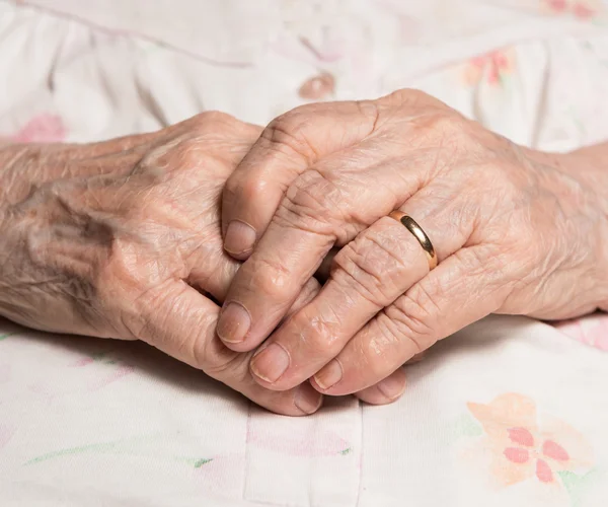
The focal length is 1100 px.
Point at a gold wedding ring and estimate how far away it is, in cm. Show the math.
Position in the image: (418, 235)
Endpoints: (397, 211), (436, 266)
Apparent size = √((436 − 397)² + (266 − 211)²) = 67 px
Actual size ≈ 2.0 cm
Depth = focal length × actual size ÷ apparent size = 1100 × 2.0 ÷ 67 = 32.8 cm
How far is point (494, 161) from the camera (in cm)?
35.1
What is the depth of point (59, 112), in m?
0.430
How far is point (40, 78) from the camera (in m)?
0.442
